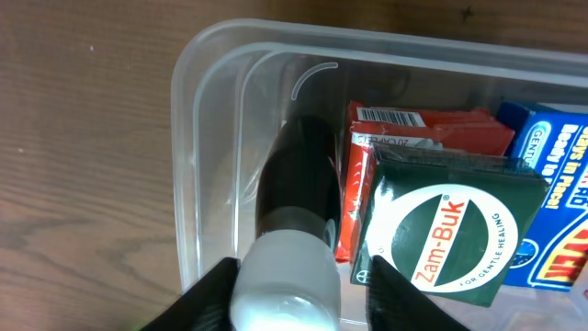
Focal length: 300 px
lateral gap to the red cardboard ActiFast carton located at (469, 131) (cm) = right by 7.3
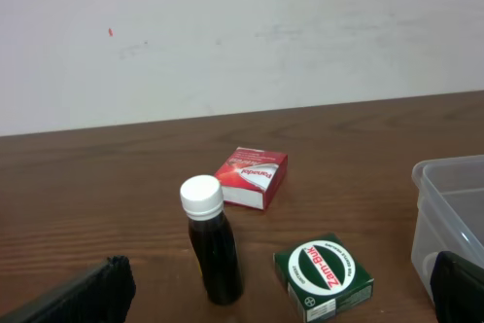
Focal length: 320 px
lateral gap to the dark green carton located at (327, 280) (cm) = right by 4.2
